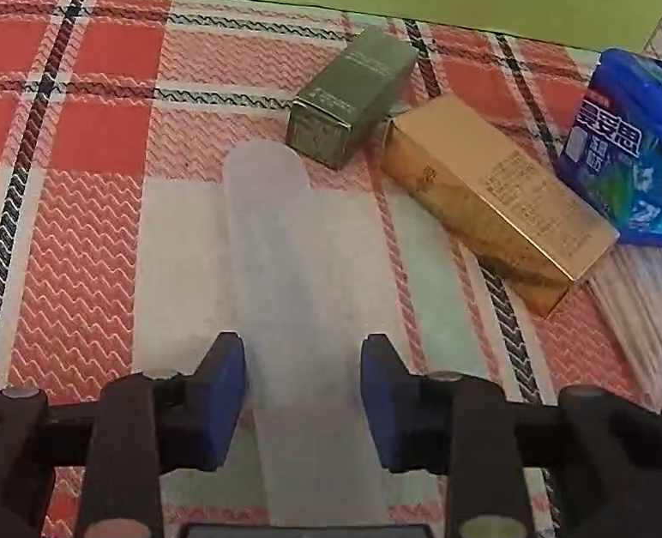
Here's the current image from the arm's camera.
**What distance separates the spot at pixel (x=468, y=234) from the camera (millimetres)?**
Roughly 208 millimetres.

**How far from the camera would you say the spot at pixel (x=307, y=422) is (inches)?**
Somewhere near 5.9 inches.

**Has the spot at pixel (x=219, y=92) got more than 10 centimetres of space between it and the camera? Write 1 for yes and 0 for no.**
1

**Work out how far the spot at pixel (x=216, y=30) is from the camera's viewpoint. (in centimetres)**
I'd say 25.0 centimetres.

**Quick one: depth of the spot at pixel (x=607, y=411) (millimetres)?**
Approximately 91 millimetres.

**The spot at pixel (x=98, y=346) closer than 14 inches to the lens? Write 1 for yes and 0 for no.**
1

